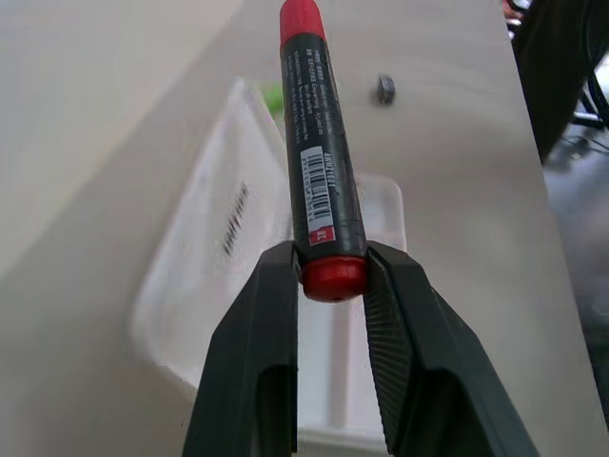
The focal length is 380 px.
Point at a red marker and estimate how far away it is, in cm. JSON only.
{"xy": [326, 216], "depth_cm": 9.8}
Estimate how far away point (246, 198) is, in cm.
21.9
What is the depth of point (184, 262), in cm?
15.2
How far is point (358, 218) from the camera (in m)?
0.101
